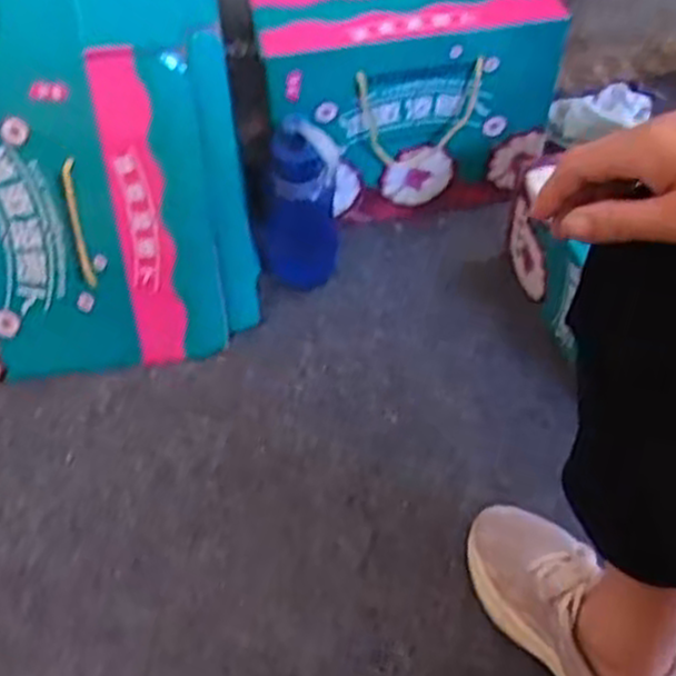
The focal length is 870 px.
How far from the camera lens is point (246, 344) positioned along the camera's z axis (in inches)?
39.01

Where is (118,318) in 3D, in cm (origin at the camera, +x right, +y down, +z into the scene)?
(-24.1, -2.2, 95.8)

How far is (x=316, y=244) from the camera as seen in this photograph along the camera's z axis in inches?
42.07

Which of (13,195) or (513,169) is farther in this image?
(513,169)

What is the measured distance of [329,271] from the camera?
1.052 m

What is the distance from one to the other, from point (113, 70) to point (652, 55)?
819mm

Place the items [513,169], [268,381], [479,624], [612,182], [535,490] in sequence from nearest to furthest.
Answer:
[612,182] → [479,624] → [535,490] → [268,381] → [513,169]

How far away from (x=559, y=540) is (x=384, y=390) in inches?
10.34

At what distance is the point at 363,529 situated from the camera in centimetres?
84.7

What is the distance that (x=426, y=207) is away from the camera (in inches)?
43.89

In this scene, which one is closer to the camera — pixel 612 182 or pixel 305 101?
pixel 612 182

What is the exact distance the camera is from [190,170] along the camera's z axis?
36.15 inches

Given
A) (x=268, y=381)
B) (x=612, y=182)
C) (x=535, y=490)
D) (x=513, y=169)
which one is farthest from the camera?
(x=513, y=169)

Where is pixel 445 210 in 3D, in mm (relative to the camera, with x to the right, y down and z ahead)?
(139, -166, 1118)

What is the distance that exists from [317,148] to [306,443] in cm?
30.6

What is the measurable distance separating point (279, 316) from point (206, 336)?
0.305ft

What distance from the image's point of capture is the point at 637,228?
0.430 m

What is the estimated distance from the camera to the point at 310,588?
0.822 meters

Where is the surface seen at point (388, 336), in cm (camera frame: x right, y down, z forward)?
(5.9, -0.3, 101.0)

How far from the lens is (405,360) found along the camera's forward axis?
0.989 meters

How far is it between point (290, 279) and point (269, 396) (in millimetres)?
173

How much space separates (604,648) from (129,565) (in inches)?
16.82

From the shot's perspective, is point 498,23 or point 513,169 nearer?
point 498,23
